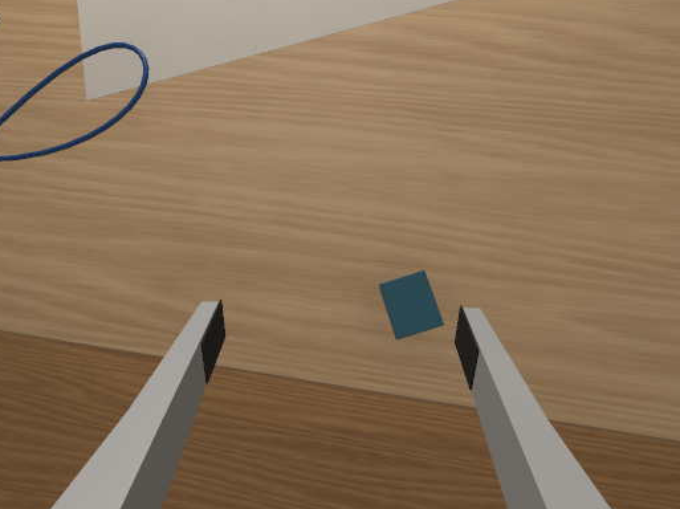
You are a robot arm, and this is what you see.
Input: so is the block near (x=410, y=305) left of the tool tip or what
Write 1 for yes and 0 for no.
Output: 0
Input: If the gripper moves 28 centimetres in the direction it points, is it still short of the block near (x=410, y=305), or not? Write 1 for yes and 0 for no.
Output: 0
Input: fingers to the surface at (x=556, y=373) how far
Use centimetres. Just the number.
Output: 23.3
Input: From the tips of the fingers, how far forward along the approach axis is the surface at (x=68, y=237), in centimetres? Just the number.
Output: 20.5
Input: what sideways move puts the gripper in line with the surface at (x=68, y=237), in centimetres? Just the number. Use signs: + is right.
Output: -24.2
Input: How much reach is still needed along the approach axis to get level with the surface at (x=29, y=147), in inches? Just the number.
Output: 10.4
